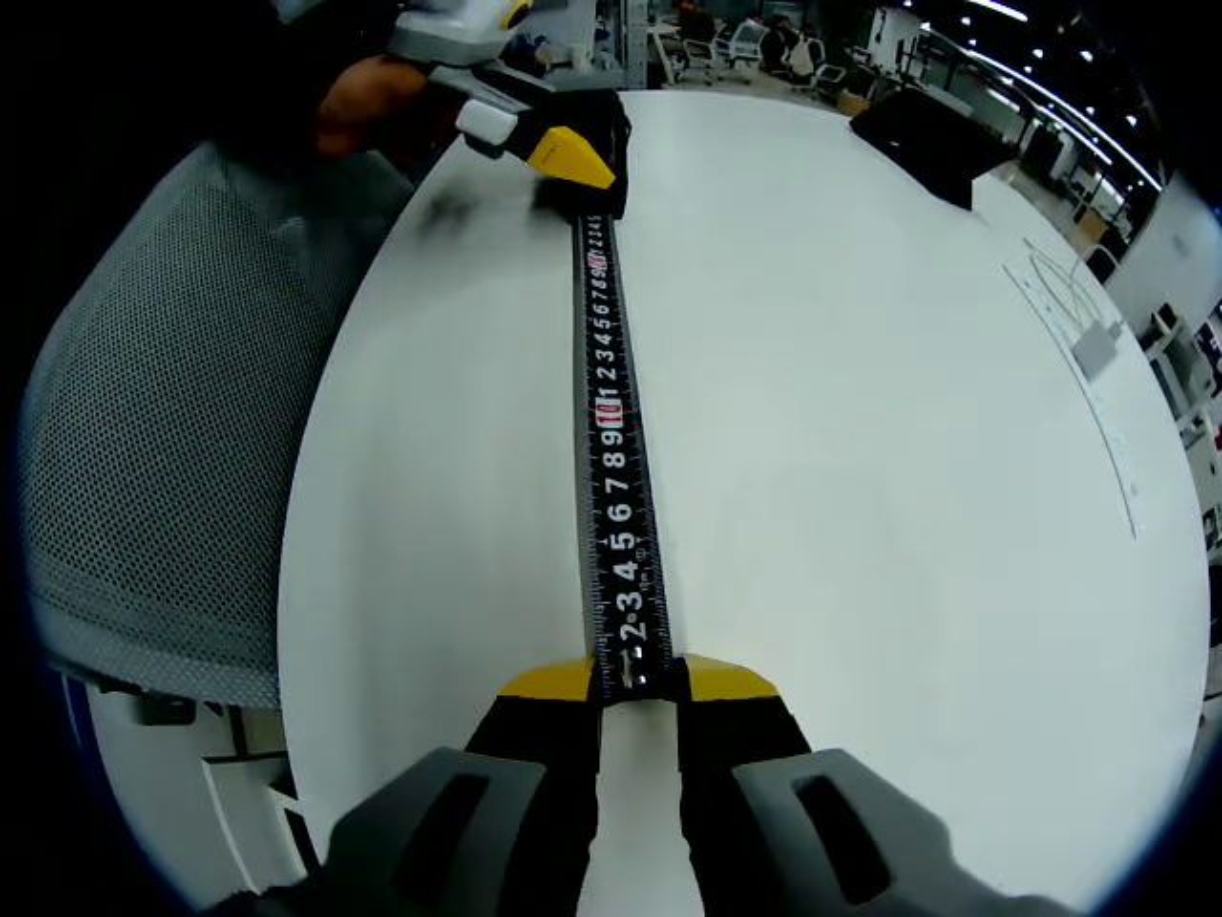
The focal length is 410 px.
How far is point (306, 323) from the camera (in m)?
0.201
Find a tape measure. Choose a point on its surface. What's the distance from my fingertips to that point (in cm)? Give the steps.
Where the fingertips would meet: at (638, 653), depth ≈ 12.5 cm
Tape measure: at (621, 558), depth ≈ 12.7 cm
Ahead = object depth - fingertip depth = 12.7 - 12.5 = 0.2 cm
Right of the fingertips ≈ -0.6 cm
Down from the fingertips ≈ -3.3 cm
Straight-line distance = √(ahead² + right² + down²) = √(0.2² + (-0.6)² + (-3.3)²) = 3.4 cm
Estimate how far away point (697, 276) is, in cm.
20.2
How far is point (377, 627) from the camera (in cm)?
13.0
